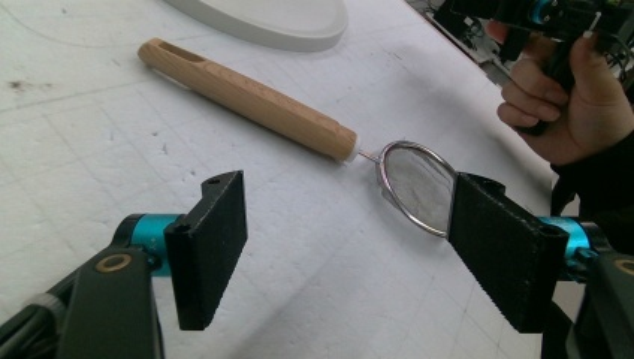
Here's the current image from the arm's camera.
Point to a handle. Not visible? Then just say "None".

(247, 96)

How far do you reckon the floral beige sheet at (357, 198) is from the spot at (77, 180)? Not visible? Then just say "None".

None

